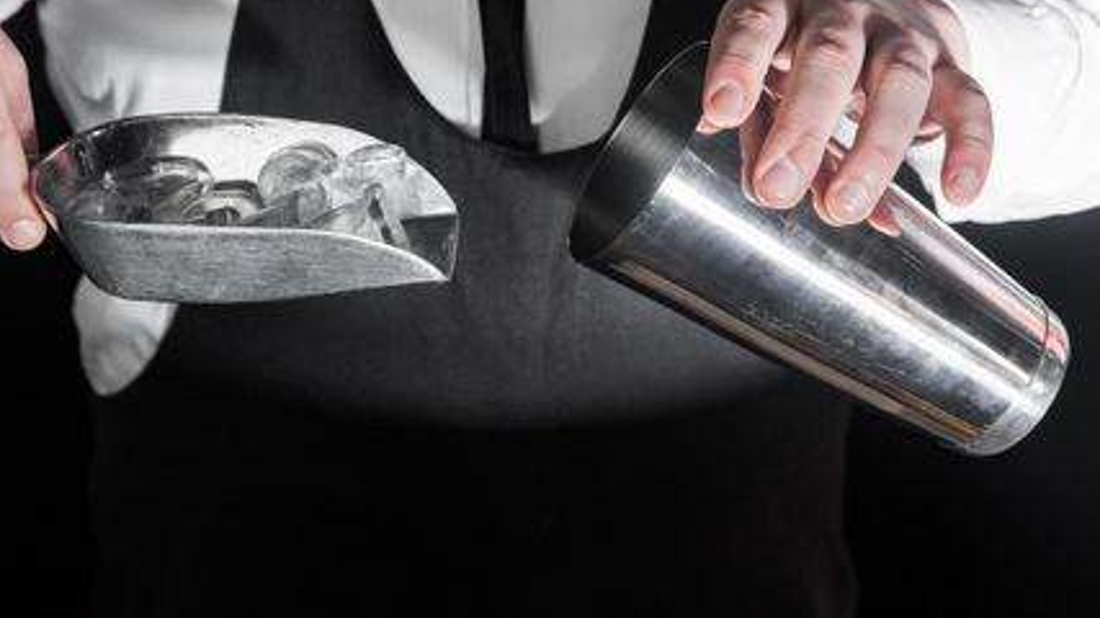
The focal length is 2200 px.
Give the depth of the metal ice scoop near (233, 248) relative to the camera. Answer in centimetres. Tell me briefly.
It's roughly 72.9 cm from the lens.
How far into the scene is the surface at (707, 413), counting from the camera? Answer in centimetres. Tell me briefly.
About 95.4 cm.
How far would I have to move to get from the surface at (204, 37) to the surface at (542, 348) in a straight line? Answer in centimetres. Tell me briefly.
I'd say 19.4 cm.
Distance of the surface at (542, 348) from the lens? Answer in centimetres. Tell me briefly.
It's 93.3 cm away.
